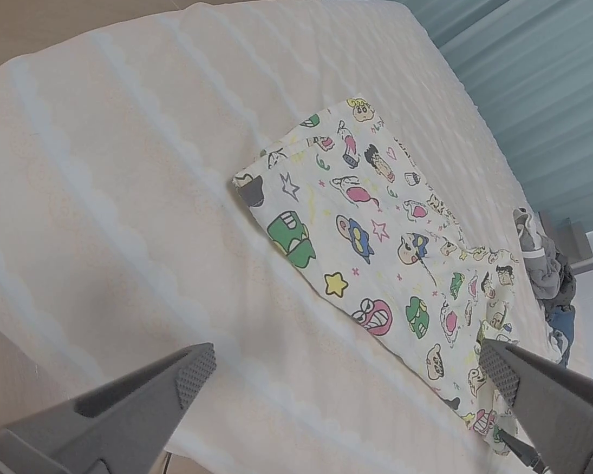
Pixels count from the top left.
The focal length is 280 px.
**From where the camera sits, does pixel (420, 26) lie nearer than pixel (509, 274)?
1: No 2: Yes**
1: No

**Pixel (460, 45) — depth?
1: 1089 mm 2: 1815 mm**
1: 1089 mm

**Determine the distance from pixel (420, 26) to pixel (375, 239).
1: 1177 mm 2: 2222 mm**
1: 1177 mm

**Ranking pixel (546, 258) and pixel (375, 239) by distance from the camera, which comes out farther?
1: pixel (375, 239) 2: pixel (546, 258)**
2: pixel (546, 258)

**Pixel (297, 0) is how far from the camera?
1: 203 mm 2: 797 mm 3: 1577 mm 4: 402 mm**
4: 402 mm

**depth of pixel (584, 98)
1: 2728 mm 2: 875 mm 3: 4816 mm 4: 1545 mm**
2: 875 mm

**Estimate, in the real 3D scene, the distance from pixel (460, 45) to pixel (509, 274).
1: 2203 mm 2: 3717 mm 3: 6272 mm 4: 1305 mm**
4: 1305 mm

